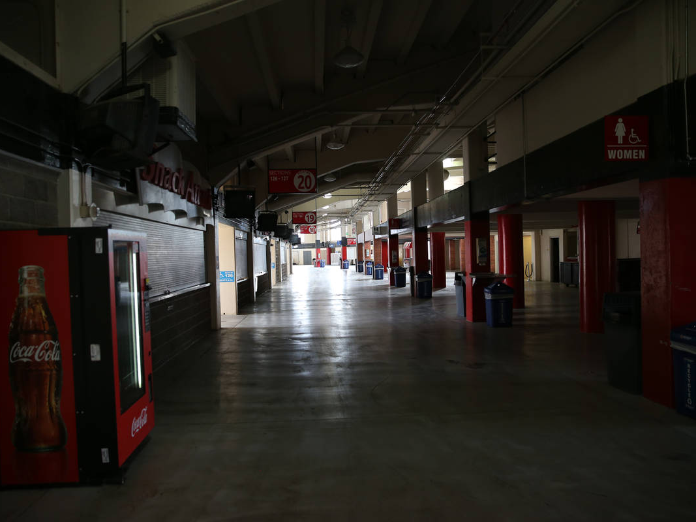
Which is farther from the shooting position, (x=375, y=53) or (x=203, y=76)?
(x=375, y=53)

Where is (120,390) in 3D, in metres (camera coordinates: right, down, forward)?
(-1.74, 0.99, 3.30)

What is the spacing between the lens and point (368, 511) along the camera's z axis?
277cm

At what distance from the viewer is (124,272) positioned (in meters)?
3.60

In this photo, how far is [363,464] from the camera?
11.1ft

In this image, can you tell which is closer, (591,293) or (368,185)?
(591,293)

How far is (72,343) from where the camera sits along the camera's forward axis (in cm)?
311

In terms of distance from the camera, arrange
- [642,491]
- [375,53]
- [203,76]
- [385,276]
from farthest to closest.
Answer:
[385,276]
[375,53]
[203,76]
[642,491]

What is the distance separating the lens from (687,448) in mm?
3579

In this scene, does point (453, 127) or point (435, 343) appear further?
point (453, 127)

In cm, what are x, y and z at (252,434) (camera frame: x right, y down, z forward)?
(-88, 160, 399)

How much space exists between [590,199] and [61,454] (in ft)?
29.5

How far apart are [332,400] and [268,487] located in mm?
1846

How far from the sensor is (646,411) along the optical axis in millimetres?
4377

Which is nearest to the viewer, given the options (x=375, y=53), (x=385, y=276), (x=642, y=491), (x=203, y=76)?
(x=642, y=491)

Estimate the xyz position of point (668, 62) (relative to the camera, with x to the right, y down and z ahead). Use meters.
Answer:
(3.13, -1.93, 4.31)

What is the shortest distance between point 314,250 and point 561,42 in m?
59.1

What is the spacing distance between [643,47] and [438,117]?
446 centimetres

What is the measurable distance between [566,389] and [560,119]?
159 inches

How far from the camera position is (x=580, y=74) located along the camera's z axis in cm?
618

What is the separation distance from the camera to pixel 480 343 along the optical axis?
7770mm

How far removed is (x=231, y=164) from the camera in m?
9.20

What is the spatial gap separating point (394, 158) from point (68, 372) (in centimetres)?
1077
